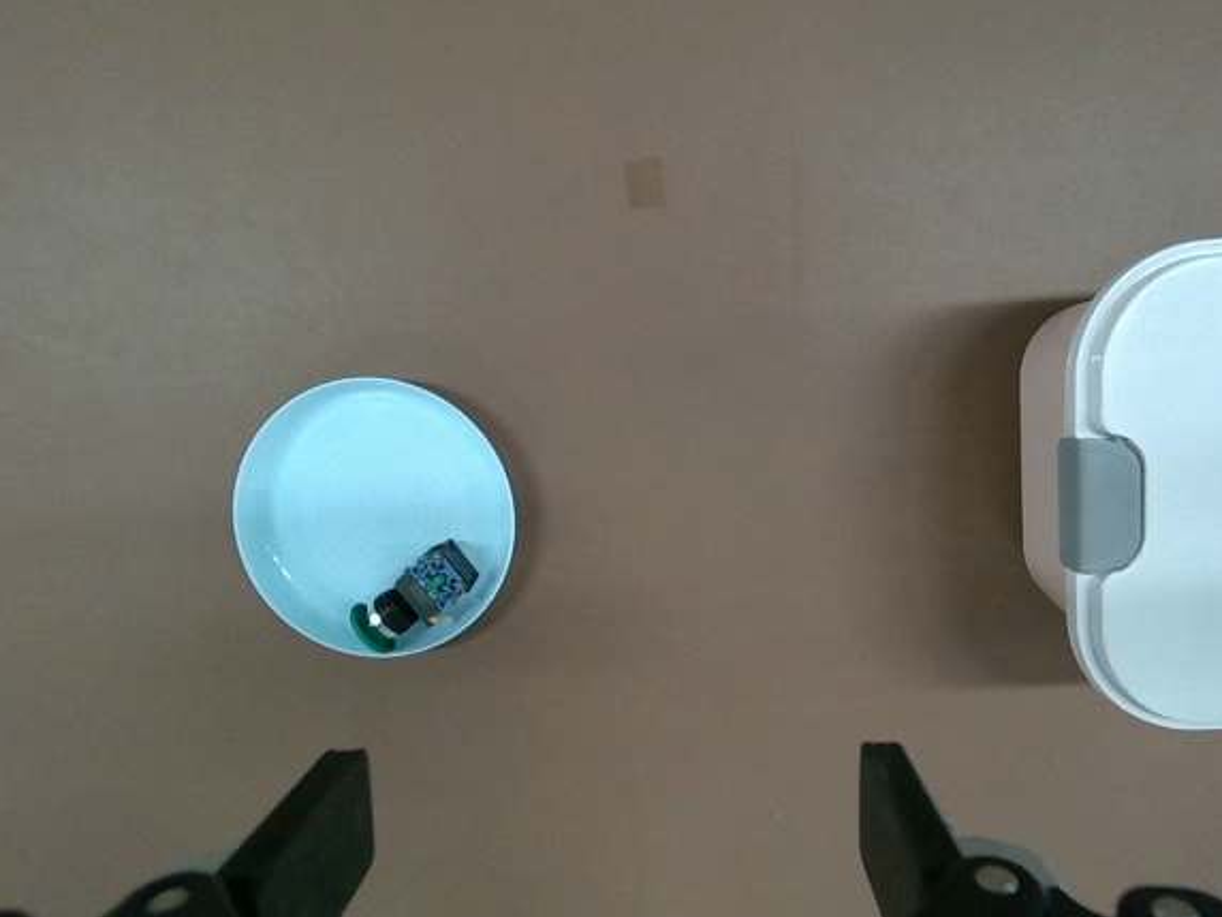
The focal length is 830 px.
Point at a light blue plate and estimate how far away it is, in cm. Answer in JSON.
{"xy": [370, 471], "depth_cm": 54.9}
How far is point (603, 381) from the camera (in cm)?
54.0
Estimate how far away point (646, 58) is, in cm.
51.5
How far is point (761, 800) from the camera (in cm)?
57.2
